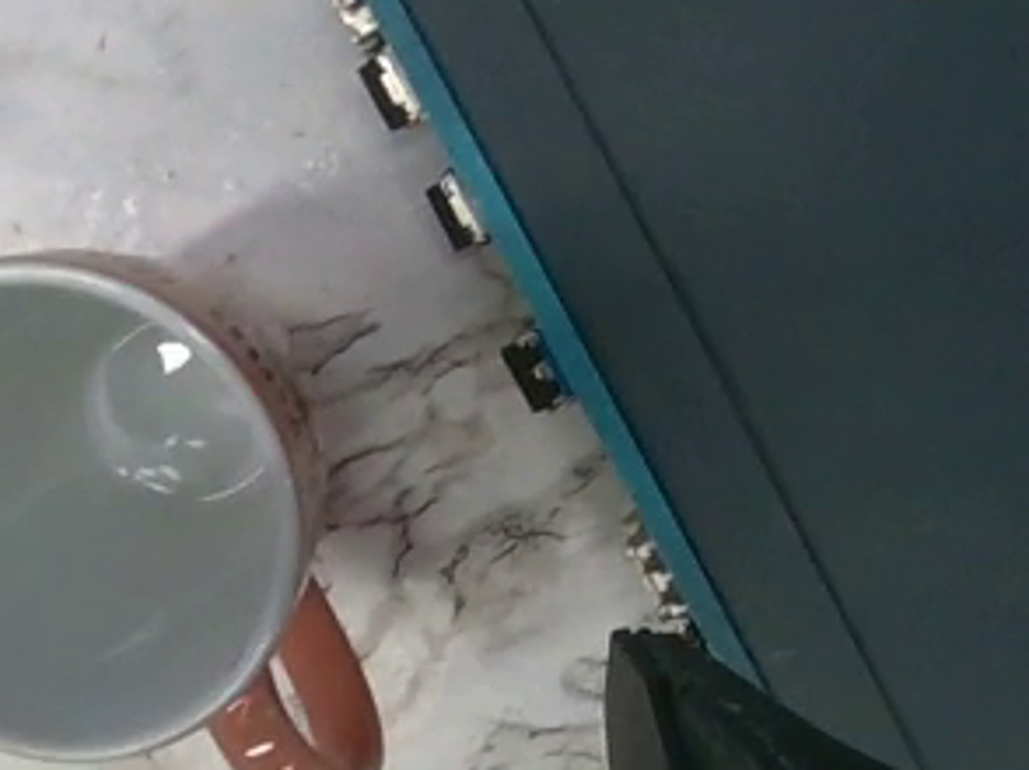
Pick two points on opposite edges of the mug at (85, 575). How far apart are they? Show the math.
Physical span ≈ 6.8 cm
Edges: (15, 258), (125, 754)
Apparent span = √((125 - 15)² + (754 - 258)²) = 508 px
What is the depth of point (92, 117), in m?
0.26
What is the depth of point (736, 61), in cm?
19.9
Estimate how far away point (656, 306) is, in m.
0.21
